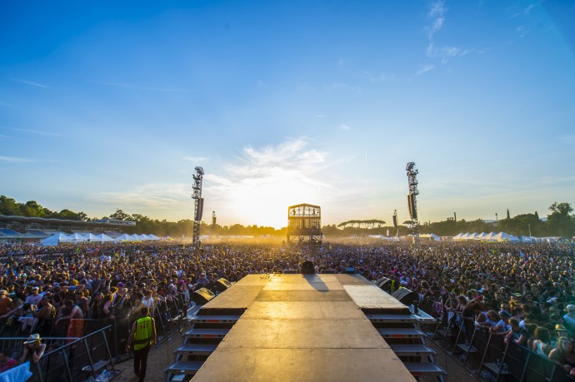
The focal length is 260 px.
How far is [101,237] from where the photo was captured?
4269 cm

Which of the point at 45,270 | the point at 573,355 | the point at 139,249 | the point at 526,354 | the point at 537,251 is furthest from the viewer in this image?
the point at 139,249

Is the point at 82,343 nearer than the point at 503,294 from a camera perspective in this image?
Yes

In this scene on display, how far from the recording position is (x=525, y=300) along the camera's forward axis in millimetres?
9516

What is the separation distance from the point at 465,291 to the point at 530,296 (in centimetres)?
213

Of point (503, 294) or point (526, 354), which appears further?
point (503, 294)

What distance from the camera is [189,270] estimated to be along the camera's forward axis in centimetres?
1738

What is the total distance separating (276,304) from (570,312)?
8.31 m

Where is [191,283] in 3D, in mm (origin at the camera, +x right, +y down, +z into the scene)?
(-5122, 4922, 14078)

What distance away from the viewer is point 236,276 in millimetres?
15633

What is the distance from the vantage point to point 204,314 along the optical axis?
721 centimetres

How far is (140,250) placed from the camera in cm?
3572

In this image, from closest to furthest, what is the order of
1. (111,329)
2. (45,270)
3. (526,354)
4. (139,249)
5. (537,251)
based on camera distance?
(526,354) < (111,329) < (45,270) < (537,251) < (139,249)

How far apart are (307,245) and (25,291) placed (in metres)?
49.5

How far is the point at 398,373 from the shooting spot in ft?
12.3

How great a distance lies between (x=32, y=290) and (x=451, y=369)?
13986mm

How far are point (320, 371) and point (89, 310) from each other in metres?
8.40

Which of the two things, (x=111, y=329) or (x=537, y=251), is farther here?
(x=537, y=251)

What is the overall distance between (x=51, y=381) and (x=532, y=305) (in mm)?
12062

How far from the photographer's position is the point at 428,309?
1090 cm

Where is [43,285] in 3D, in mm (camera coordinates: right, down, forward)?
(-10660, 4118, 11570)

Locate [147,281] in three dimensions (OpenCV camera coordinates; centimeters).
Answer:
(-651, 424, 1234)

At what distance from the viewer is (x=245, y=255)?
28781 mm
